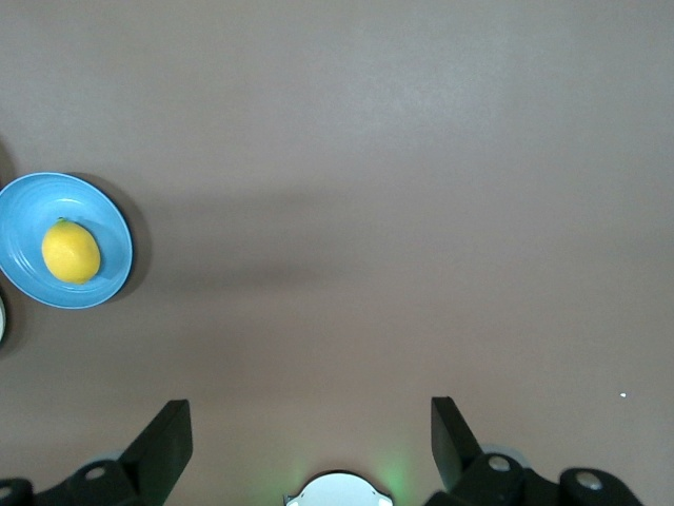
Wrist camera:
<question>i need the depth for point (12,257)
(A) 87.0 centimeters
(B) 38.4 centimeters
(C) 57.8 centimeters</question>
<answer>C</answer>
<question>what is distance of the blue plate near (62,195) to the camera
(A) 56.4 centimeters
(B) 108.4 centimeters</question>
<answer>A</answer>
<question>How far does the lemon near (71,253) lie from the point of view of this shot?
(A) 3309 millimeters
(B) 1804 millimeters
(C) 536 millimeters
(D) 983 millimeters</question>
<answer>C</answer>
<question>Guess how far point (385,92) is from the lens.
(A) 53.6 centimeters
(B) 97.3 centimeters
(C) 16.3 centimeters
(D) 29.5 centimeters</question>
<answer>A</answer>
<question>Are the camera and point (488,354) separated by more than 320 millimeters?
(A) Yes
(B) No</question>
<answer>A</answer>
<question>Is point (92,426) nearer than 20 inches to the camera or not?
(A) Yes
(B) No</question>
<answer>B</answer>
